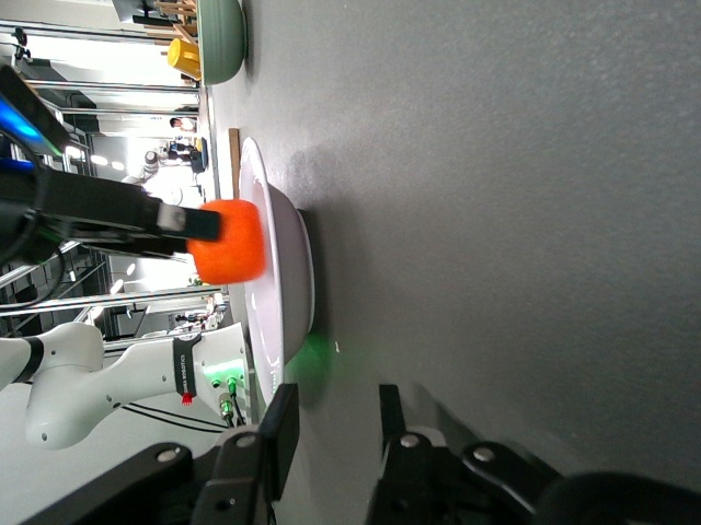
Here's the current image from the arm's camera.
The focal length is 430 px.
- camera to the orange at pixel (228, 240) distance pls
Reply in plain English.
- Estimated at 31.9 centimeters.
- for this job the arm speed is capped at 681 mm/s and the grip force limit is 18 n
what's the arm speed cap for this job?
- 681 mm/s
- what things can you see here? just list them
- bowls, yellow mug, orange block, robot arm, black grippers, grey table
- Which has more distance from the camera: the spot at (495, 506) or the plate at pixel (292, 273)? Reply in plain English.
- It's the plate at pixel (292, 273).
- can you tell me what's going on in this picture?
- it's a sideways view of a grey tabletop in a robot lab, with a black gripper holding an orange object by a pale bowl while a white robot arm sits nearby.
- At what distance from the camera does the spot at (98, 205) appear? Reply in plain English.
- About 28.3 centimeters from the camera.
